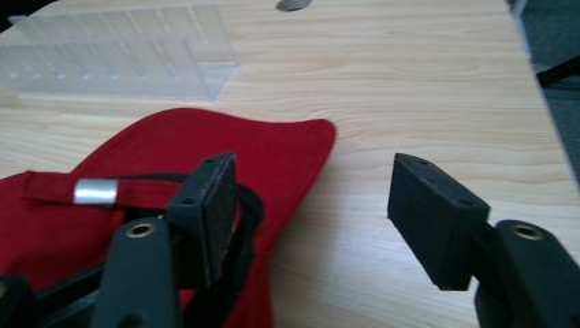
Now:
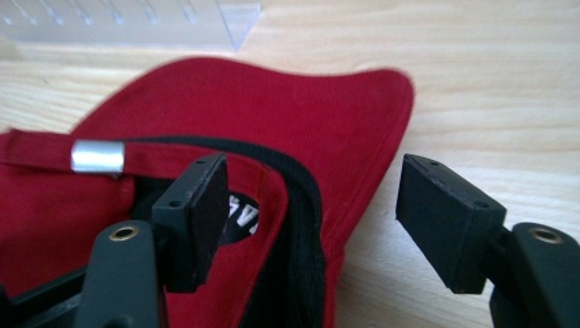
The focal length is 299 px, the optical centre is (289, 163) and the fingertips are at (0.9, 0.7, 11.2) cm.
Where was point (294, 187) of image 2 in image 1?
[250, 212]
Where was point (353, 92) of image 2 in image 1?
[299, 136]
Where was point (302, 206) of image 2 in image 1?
[252, 225]
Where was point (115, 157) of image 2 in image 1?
[110, 191]
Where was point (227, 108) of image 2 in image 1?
[203, 149]
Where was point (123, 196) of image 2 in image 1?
[114, 223]
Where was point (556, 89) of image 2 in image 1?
[455, 132]
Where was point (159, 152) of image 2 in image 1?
[145, 186]
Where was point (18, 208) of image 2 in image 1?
[30, 233]
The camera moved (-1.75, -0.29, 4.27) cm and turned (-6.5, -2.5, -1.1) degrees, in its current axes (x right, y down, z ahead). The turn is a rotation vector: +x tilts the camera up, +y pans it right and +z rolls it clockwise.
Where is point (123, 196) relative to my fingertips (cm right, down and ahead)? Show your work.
Same point in image 1: (114, 223)
Lens distortion: small, but the point shifts too little to triangulate reliably
Estimated depth ≈ 16.6 cm
Right of the camera = (x - centre x) · depth / focal length = (123 - 289) · 16.6 / 299 = -9.2 cm
Down from the camera = (y - centre y) · depth / focal length = (196 - 163) · 16.6 / 299 = 1.8 cm
From the fingertips = (right, down, depth) - fingertips = (-9.2, 1.8, 16.6) - (0.9, 0.7, 11.2) = (-10.1, 1.1, 5.4) cm
Would the fingertips close on that exact spot? no
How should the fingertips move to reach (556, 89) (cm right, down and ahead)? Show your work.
Same point in image 1: (455, 132)
Lens distortion: small
Without the rotation = (455, 132) rotated by (6.5, 2.5, 1.1) degrees = (477, 99)
Parallax in x = 477 - 556 = -79 px
Pixels from centre = 477 - 289 = 188 px
Depth = (focal length · move right - pixels from centre · move ahead) / parallax = (299 · (-1.75) - 188 · 4.27) / (-79) = (-523.25 - 802.76) / (-79) = -1326.01 / (-79) = 16.8 cm
Right of the camera ≈ 15.2 cm
Down from the camera ≈ -4.2 cm
From the fingertips = (right, down, depth) - fingertips = (15.2, -4.2, 16.8) - (0.9, 0.7, 11.2) = (14.3, -4.9, 5.6) cm
Would the fingertips close on that exact spot? no
